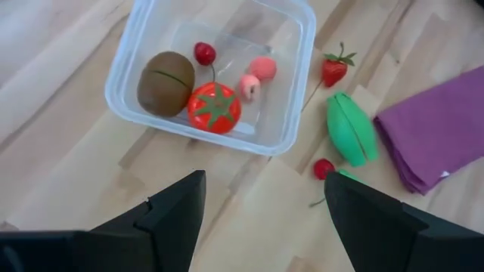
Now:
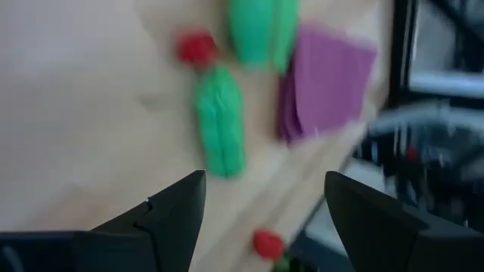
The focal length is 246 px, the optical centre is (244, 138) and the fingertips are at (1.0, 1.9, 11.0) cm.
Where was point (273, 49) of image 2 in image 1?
[365, 152]
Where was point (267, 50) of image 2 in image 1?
[362, 154]
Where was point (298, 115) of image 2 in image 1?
[413, 171]
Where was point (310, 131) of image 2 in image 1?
[431, 178]
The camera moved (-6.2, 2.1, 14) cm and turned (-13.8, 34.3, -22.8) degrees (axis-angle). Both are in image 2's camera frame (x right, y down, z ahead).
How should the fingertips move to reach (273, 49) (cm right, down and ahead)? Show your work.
In image 1: (365, 152)
Lens distortion: small
Without the rotation = (365, 152) rotated by (13.8, -34.3, 22.8) degrees = (210, 107)
Shift in x = 210 - 273 = -63 px
Pixels from centre = 210 - 244 = -34 px
Depth = (focal length × move right - pixels from centre × move ahead) / shift = (246 × (-6.2) - (-34) × 14) / (-63) = (-1525.2 - (-476)) / (-63) = -1049.2 / (-63) = 16.7 cm
Right of the camera = (x - centre x) × depth / focal length = (273 - 244) × 16.7 / 246 = 2.0 cm
Down from the camera = (y - centre y) × depth / focal length = (49 - 138) × 16.7 / 246 = -6.0 cm
Offset = (right, down, depth) - fingertips = (2.0, -6.0, 16.7) - (1.0, 1.9, 11.0) = (1.0, -7.9, 5.7) cm
Between the fingers? no
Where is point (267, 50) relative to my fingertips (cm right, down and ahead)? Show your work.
In image 1: (362, 154)
Lens distortion: small
Without the rotation = (362, 154) rotated by (13.8, -34.3, 22.8) degrees = (207, 108)
Shift in x = 207 - 267 = -60 px
Pixels from centre = 207 - 244 = -37 px
Depth = (focal length × move right - pixels from centre × move ahead) / shift = (246 × (-6.2) - (-37) × 14) / (-60) = (-1525.2 - (-518)) / (-60) = -1007.2 / (-60) = 16.8 cm
Right of the camera = (x - centre x) × depth / focal length = (267 - 244) × 16.8 / 246 = 1.6 cm
Down from the camera = (y - centre y) × depth / focal length = (50 - 138) × 16.8 / 246 = -6.0 cm
Offset = (right, down, depth) - fingertips = (1.6, -6.0, 16.8) - (1.0, 1.9, 11.0) = (0.6, -7.9, 5.8) cm
Between the fingers? no
